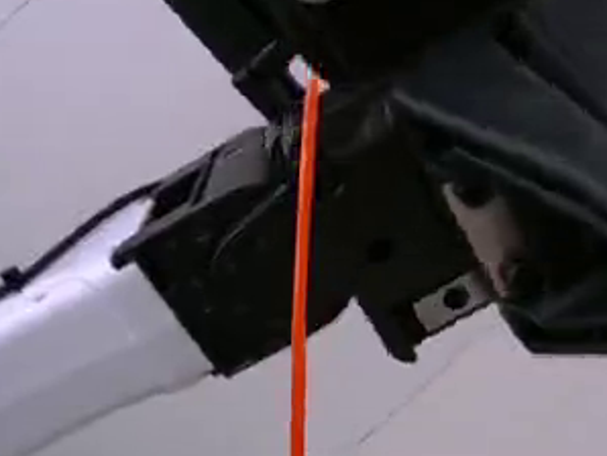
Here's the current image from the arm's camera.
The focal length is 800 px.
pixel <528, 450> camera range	0.745 m
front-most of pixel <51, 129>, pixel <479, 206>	Pixel <479, 206>
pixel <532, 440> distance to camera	0.750 m
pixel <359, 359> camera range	0.915 m
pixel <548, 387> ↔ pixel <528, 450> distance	0.076 m
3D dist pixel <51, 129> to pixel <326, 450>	0.477 m
